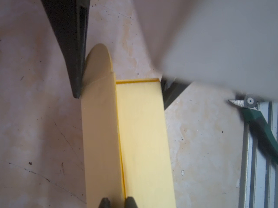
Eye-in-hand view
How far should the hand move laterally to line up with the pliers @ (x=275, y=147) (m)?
Roughly 0.258 metres to the right.

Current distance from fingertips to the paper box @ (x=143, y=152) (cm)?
4.0 centimetres.

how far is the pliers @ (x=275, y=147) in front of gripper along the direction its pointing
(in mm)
Still 131 millimetres.

